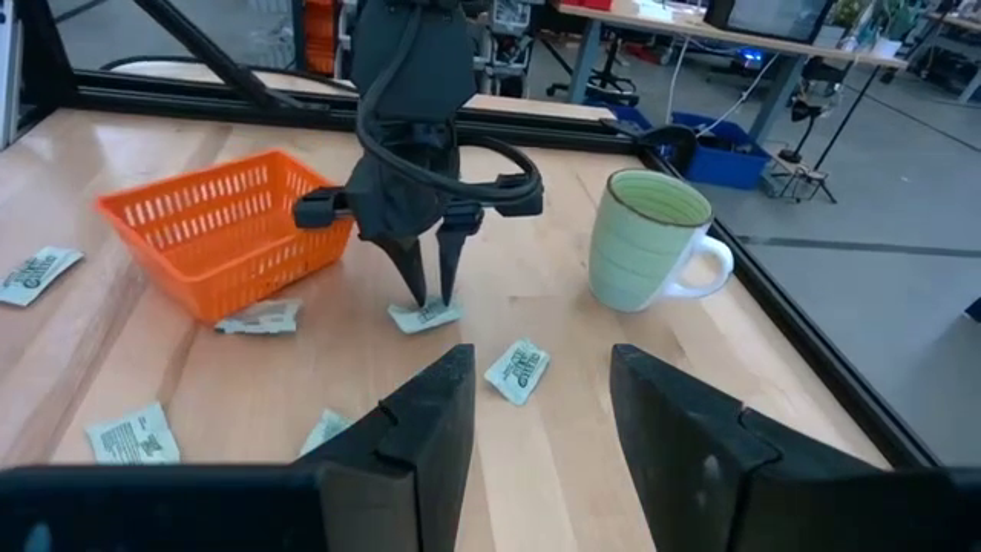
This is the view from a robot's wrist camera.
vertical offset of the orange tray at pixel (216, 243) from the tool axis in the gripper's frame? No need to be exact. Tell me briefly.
It's 0.06 metres down in the gripper's frame.
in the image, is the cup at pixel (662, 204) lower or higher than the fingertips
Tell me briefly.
The cup at pixel (662, 204) is higher in the image.
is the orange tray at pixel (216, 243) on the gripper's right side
No
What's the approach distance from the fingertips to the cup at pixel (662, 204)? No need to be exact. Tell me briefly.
Roughly 0.33 metres.
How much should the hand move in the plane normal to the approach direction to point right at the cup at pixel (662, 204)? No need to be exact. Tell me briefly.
You'd move 0.13 metres right and 0.03 metres down.
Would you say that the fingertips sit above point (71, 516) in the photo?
Yes.
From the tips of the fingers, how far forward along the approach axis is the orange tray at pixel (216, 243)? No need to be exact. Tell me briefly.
It's 0.30 metres.
